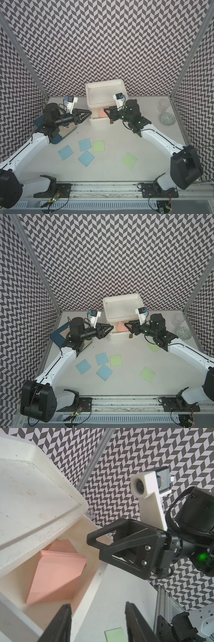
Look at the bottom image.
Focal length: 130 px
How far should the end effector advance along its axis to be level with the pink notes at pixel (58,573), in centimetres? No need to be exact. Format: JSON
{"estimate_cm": 12}
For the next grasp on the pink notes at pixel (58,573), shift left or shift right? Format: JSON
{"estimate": "left"}
